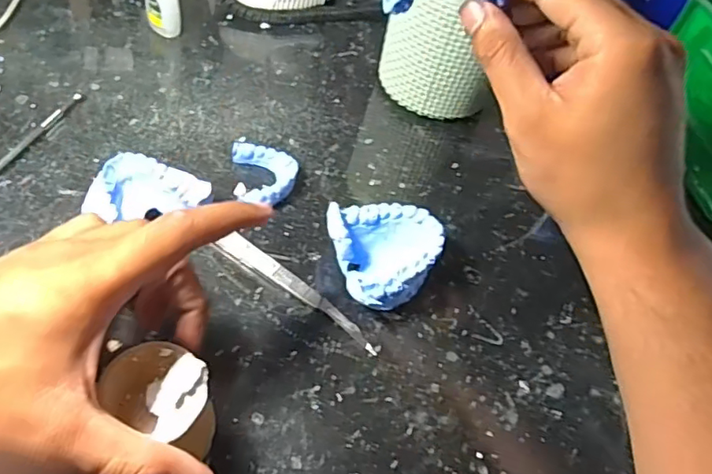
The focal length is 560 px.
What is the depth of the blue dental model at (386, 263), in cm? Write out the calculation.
Endpoints: (328, 234), (445, 234)
Physical size ≈ 6.8 cm
Apparent size = 445 - 328 = 117 px
Depth = focal length * physical size / apparent size = 560 * 6.8 / 117 = 32.5 cm
